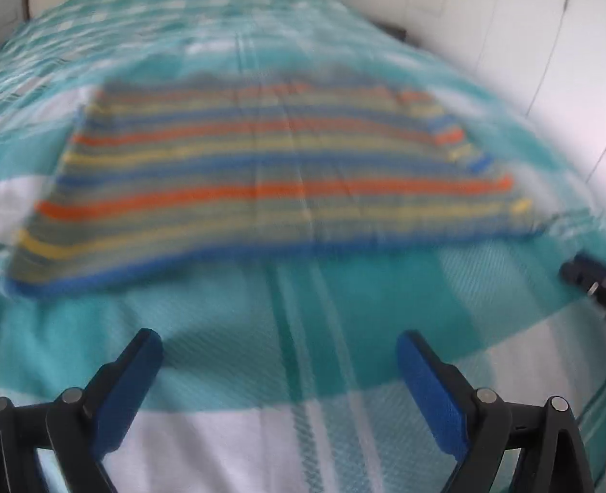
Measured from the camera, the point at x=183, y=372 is 10.0 centimeters away.
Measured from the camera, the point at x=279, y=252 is 14.2 centimeters away.
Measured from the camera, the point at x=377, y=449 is 9.1 centimeters away.
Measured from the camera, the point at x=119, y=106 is 22.3 centimeters away.
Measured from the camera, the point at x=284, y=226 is 15.5 centimeters away.
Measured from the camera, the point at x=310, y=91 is 27.2 centimeters away.
